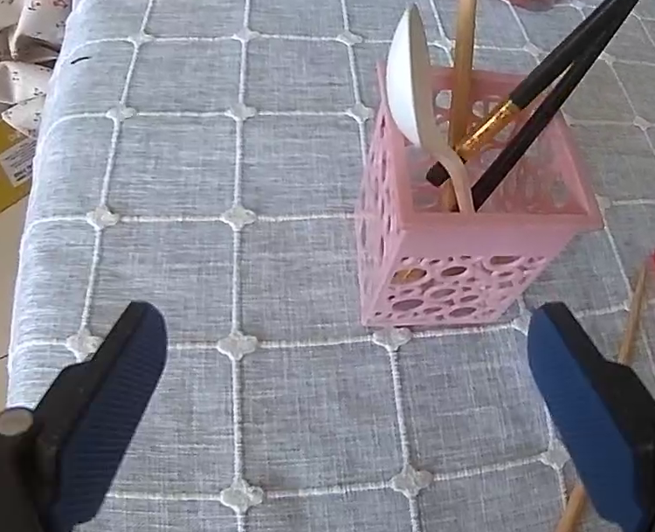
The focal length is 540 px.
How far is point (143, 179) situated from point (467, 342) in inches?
7.33

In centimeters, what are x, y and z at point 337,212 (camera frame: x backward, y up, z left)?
(-27.9, 2.8, -0.5)

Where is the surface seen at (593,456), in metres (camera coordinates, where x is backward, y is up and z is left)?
(-0.079, -0.034, -0.044)

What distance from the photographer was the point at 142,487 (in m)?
0.205

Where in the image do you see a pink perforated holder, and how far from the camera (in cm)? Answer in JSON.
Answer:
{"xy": [470, 224], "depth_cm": 16.9}

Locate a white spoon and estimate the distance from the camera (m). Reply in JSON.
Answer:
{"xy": [413, 84], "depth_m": 0.158}

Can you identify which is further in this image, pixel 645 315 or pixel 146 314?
pixel 645 315

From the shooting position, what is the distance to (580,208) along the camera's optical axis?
6.96 inches

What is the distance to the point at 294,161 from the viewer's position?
11.43 inches

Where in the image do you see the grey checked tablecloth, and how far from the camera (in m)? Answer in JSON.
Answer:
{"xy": [282, 110], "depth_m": 0.305}

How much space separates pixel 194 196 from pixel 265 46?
12.4 centimetres

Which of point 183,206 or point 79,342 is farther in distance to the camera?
point 183,206

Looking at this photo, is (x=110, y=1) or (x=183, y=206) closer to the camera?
(x=183, y=206)

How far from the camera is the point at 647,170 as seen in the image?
12.46 inches

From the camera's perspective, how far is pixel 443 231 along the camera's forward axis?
0.564 feet

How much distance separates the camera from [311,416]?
22.9 centimetres

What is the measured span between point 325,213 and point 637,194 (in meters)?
0.205

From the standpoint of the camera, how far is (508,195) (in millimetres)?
236

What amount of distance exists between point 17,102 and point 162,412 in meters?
0.452

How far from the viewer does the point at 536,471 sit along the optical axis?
22.2 cm

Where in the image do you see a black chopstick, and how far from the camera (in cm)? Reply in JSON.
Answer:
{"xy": [547, 109], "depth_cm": 18.9}
